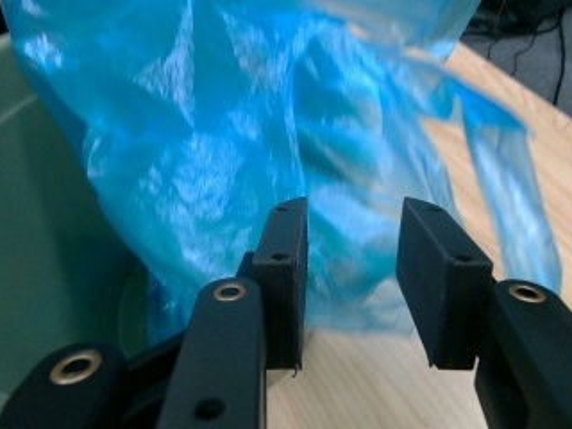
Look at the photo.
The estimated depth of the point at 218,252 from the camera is 0.158 m.
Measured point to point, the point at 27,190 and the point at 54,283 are 0.063 m apart.
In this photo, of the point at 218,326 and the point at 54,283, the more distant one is the point at 54,283.
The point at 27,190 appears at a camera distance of 0.246 m.
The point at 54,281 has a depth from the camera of 0.266 m.
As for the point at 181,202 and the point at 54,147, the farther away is the point at 54,147.
